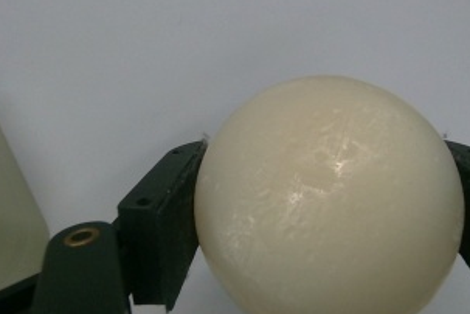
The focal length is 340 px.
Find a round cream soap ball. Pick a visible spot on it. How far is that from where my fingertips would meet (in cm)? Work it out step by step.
Where the fingertips would meet: at (314, 165), depth ≈ 11.4 cm
Round cream soap ball: at (329, 199), depth ≈ 7.0 cm
Ahead = object depth − fingertip depth = 7.0 − 11.4 = -4.4 cm
Right of the fingertips ≈ -0.1 cm
Down from the fingertips ≈ 0.4 cm
Distance = √(ahead² + right² + down²) = √((-4.4)² + (-0.1)² + 0.4²) = 4.4 cm
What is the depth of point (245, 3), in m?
0.224
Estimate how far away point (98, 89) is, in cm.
19.5
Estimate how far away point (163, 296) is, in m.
0.070
